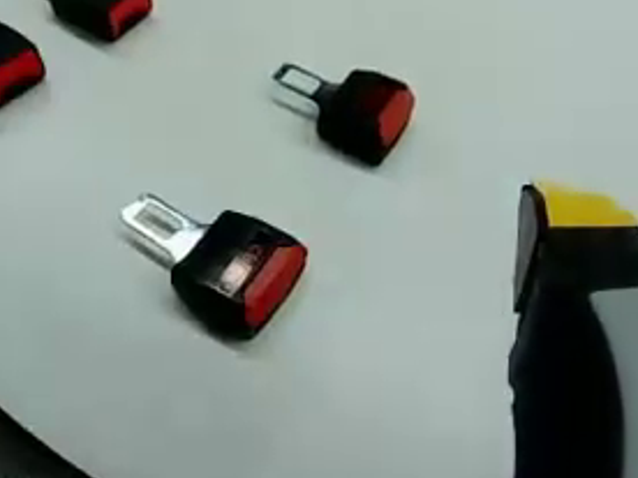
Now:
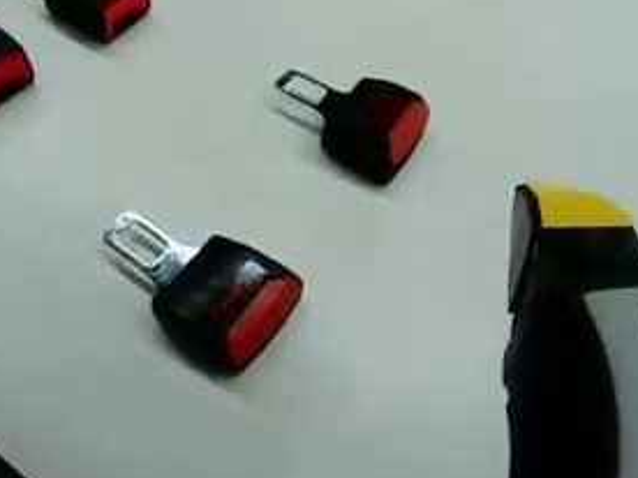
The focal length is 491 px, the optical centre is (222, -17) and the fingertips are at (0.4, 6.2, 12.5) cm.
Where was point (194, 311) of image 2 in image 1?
[212, 279]
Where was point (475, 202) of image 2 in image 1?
[462, 181]
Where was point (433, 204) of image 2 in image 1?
[423, 182]
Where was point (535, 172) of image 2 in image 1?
[529, 165]
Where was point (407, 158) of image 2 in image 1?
[397, 141]
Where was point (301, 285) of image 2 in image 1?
[306, 253]
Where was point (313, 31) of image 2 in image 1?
[305, 28]
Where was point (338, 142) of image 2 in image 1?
[332, 127]
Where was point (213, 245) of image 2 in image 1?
[225, 220]
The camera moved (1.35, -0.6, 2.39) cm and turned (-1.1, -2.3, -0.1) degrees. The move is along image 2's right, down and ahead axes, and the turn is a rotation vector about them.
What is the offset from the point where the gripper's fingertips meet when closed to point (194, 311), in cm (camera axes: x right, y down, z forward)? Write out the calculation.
Match in image 1: (212, 279)
Lens distortion: too large to triangulate
Depth by eye ≈ 16.4 cm
Right of the camera ≈ -1.1 cm
Down from the camera ≈ 13.2 cm
Offset = (right, down, depth) − fingertips = (-1.1, 13.2, 16.4) − (0.4, 6.2, 12.5) = (-1.5, 7.0, 3.9) cm
Is that point where the fingertips would close? no
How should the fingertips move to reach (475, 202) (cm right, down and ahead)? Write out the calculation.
Match in image 1: (462, 181)
Lens distortion: too large to triangulate
Depth by eye ≈ 23.1 cm
Right of the camera ≈ 14.3 cm
Down from the camera ≈ 12.4 cm
Offset = (right, down, depth) − fingertips = (14.3, 12.4, 23.1) − (0.4, 6.2, 12.5) = (13.9, 6.2, 10.6) cm
Is that point where the fingertips would close? no
